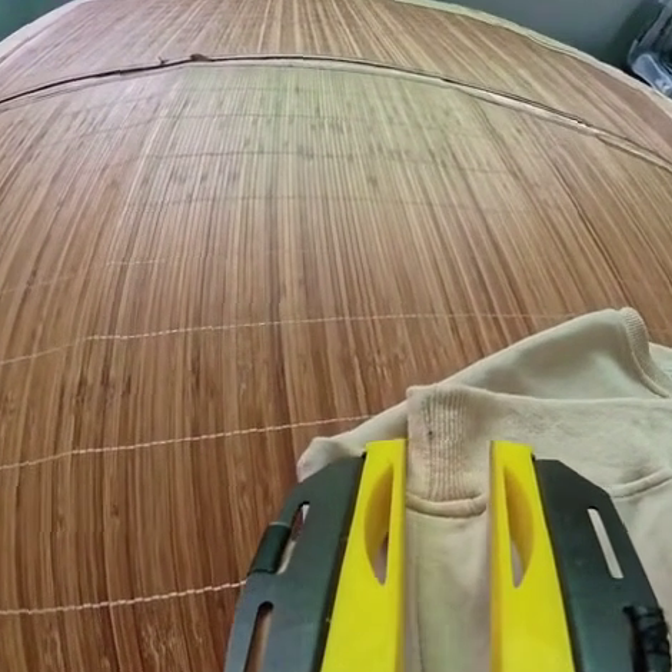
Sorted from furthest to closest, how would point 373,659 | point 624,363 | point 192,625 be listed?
point 624,363 > point 192,625 > point 373,659

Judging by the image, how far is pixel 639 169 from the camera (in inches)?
20.20

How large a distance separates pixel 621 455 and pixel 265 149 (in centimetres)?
34.7

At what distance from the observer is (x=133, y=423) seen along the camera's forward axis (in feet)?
0.62

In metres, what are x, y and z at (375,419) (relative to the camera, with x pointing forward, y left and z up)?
(0.196, -0.019, -0.040)

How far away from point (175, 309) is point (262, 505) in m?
0.12

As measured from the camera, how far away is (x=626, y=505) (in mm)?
163

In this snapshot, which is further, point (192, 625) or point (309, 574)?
point (192, 625)

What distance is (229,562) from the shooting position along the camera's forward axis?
15.6 cm

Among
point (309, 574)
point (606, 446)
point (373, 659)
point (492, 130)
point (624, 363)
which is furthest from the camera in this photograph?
point (492, 130)

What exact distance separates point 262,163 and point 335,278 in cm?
13.5

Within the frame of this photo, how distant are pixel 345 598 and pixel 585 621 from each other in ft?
0.16

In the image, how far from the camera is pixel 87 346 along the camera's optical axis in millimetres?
212

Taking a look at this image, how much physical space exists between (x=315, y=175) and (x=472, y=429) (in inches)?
9.21

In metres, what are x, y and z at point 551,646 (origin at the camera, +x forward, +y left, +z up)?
(0.048, -0.035, -0.053)

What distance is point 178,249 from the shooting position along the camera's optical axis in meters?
0.26

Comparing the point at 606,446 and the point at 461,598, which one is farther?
the point at 606,446

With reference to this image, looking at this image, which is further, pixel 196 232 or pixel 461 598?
pixel 196 232

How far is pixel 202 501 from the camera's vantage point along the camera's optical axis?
6.76 inches

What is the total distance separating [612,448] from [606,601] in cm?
16.9

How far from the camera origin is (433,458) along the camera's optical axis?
180 millimetres

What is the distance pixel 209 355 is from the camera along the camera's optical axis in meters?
0.22

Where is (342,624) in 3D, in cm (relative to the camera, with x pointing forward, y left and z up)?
(6.2, 0.1, -5.2)
